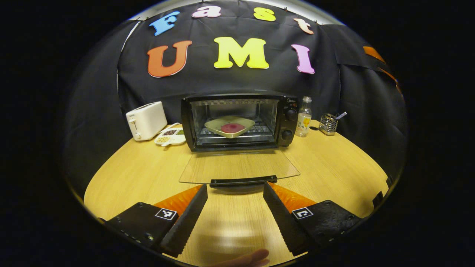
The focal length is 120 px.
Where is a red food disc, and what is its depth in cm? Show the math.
Pixel: (232, 128)
Opposite edges: (220, 128), (244, 128)
Apparent span = 244 − 220 = 24 px
Real span ≈ 7.5 cm
Depth = focal length × real span / apparent span = 120 × 7.5 / 24 = 37.5 cm
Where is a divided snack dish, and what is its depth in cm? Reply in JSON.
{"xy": [170, 135], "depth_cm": 43.4}
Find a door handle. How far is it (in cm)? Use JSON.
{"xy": [243, 181], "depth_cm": 21.0}
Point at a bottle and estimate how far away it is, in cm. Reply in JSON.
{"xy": [304, 118], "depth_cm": 38.6}
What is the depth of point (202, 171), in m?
0.278
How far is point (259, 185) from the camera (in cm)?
20.8
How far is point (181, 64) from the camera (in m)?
0.508
